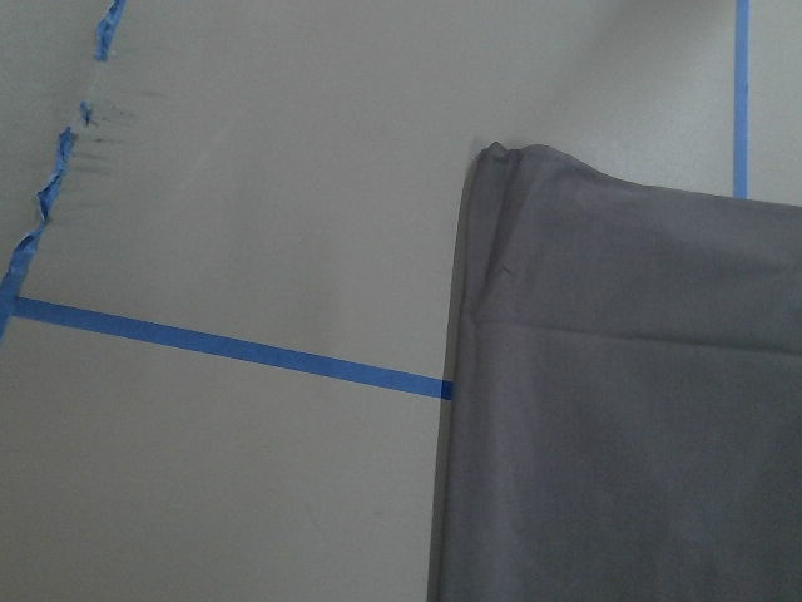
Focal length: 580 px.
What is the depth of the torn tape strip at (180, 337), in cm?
29.5
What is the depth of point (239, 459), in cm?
29.0
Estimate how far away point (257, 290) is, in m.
0.311
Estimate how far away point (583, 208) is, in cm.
35.2
